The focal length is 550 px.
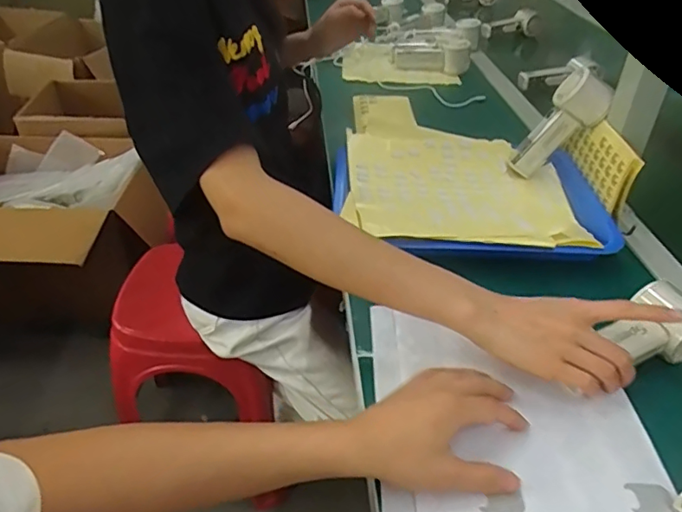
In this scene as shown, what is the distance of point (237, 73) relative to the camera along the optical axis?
25.56 inches

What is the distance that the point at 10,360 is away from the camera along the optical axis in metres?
1.508

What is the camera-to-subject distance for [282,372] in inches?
33.98

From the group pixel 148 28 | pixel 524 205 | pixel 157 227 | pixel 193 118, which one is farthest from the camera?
pixel 157 227

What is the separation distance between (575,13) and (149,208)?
139.4 cm

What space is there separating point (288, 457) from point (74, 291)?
1.272 metres

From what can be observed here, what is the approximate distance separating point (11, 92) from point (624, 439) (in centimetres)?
242.8

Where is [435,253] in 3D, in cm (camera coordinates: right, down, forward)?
(10.1, -0.2, 58.4)

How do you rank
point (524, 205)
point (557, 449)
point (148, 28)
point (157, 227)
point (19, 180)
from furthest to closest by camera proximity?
point (19, 180)
point (157, 227)
point (524, 205)
point (148, 28)
point (557, 449)

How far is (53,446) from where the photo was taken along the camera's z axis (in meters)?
0.346

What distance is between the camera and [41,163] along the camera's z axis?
5.425 ft

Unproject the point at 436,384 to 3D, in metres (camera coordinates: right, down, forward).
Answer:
(0.077, 0.103, 0.439)

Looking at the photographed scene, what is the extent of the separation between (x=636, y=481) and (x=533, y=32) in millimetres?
1245

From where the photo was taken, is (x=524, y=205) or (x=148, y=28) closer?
(x=148, y=28)

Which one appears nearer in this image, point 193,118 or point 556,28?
point 193,118

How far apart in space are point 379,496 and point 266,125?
49.6 cm

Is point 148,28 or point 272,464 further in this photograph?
point 148,28

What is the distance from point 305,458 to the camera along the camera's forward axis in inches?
14.60

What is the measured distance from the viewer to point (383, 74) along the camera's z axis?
1.145m

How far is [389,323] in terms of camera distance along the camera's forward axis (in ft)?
1.792

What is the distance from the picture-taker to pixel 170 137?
1.768ft

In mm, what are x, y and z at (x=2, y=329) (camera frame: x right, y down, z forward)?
(-888, 192, 1430)

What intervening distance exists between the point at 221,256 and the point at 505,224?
38.1cm
